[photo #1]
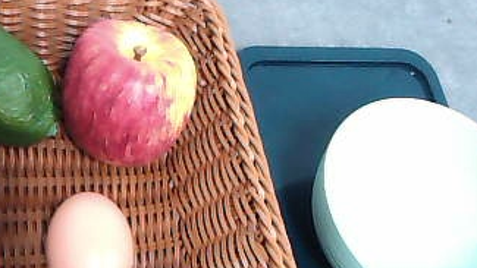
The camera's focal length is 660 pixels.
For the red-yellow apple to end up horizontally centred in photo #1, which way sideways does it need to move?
Right
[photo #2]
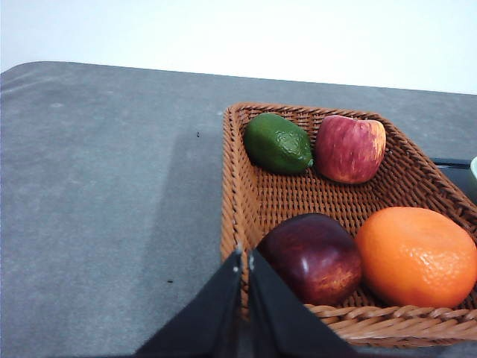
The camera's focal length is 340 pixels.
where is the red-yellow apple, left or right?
Right
